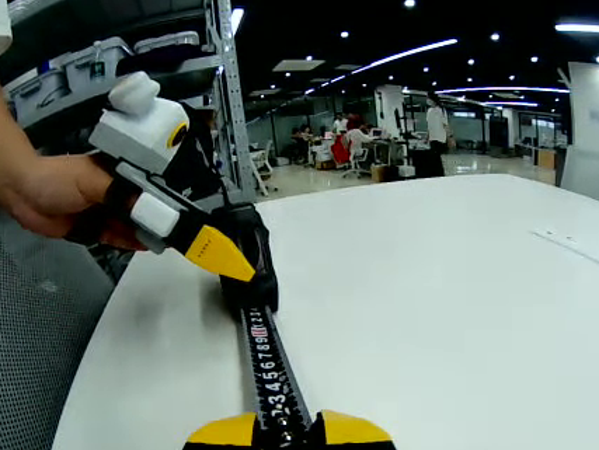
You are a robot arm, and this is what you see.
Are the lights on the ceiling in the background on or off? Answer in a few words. They are on.
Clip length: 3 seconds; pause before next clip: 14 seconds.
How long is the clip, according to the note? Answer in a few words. 3 seconds
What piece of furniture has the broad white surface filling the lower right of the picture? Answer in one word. Table
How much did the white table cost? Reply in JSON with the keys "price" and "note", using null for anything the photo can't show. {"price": null, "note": "The photo can't show what the table cost."}
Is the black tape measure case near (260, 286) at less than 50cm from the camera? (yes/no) yes
